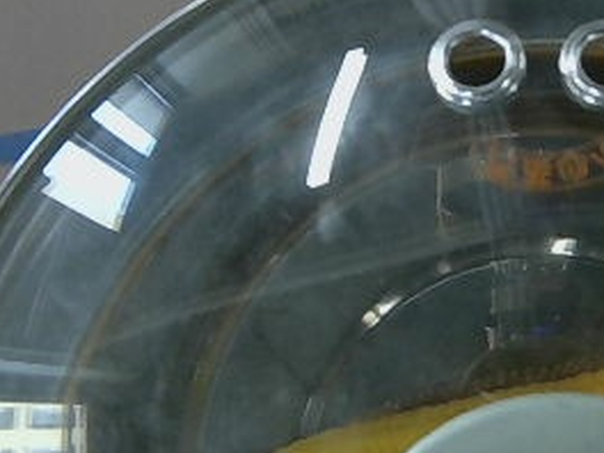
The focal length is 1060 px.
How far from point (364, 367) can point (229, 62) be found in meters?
0.10

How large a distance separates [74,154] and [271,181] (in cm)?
4.5

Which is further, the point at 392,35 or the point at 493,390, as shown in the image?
the point at 493,390

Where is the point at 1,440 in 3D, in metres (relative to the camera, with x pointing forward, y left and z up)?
(0.215, 0.056, -0.040)

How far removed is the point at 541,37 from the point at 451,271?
0.254 feet

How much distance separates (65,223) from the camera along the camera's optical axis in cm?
21.1

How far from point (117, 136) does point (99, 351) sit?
1.79 inches

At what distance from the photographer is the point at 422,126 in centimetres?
23.1

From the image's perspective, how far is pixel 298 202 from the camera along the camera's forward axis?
241 millimetres

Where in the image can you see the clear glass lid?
(197, 241)

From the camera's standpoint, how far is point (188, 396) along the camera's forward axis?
24.1 cm

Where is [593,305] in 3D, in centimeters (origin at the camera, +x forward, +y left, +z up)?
(25.5, -7.2, -2.0)

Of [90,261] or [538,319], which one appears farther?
[538,319]

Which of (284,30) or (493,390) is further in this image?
(493,390)

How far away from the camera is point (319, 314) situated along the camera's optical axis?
10.30 inches

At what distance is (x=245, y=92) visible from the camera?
21.2 cm

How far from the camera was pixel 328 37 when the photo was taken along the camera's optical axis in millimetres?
206

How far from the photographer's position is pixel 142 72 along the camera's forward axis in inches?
7.98
